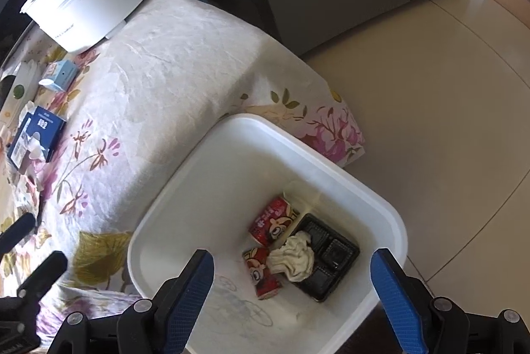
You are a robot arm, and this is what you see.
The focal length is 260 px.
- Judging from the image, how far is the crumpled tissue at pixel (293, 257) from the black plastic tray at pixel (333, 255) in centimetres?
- about 6.7 cm
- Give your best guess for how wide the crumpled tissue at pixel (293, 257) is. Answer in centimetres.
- about 7.4 cm
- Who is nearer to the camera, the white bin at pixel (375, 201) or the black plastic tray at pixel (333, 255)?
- the white bin
